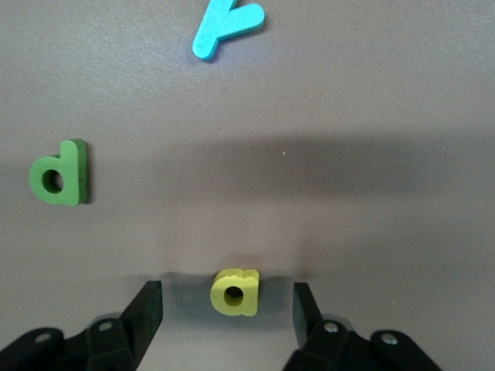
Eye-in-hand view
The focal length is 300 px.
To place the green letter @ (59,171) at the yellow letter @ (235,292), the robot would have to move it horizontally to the right in the image.
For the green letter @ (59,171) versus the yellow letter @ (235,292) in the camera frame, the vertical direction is up.
